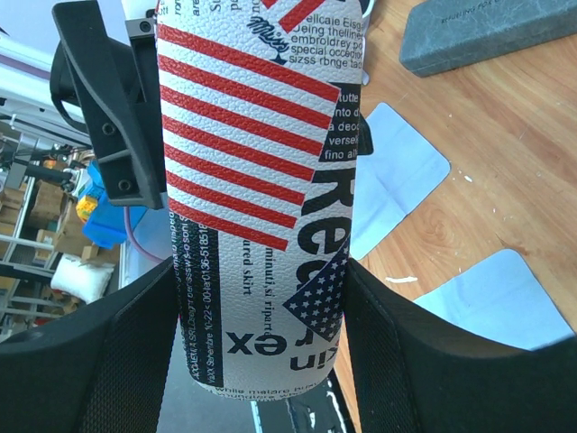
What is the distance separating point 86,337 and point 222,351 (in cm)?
5.8

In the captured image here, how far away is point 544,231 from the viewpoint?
0.280m

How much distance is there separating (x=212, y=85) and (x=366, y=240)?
329 millimetres

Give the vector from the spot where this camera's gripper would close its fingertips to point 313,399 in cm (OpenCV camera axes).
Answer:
(3.5, 17.0, 25.2)

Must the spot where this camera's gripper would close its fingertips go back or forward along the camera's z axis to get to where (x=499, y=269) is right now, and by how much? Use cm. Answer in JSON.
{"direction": "forward", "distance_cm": 14.7}

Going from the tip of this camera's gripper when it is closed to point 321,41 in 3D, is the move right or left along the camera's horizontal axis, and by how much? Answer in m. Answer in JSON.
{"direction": "right", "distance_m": 0.018}

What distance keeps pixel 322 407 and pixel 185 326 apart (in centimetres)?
31.1

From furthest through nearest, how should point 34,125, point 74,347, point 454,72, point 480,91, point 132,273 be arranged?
point 132,273
point 34,125
point 454,72
point 480,91
point 74,347

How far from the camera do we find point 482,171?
32.9 centimetres

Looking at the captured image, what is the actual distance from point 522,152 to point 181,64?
299 mm

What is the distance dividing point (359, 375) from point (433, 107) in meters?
0.334

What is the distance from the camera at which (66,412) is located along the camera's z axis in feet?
0.214

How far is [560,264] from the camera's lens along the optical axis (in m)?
0.268

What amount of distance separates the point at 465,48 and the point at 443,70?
0.042 metres

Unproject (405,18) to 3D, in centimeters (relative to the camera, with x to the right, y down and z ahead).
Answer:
(13.6, -23.1, 45.3)

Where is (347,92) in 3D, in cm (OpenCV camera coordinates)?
(1.6, -3.3, 10.4)

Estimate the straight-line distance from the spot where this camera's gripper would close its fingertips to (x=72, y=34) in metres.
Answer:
0.143

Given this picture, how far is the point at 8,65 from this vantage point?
34.5 cm

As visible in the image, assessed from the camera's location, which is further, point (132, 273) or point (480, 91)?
point (132, 273)

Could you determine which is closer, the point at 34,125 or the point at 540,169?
the point at 540,169

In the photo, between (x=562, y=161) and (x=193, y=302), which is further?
(x=562, y=161)

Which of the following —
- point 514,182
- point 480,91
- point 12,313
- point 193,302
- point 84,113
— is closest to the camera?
point 193,302

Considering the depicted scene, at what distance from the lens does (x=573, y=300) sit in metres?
0.256

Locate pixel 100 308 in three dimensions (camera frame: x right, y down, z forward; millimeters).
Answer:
(-45, 22, 92)

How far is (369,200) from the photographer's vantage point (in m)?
0.418

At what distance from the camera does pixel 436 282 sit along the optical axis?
1.090 ft

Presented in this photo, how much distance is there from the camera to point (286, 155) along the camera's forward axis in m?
0.104
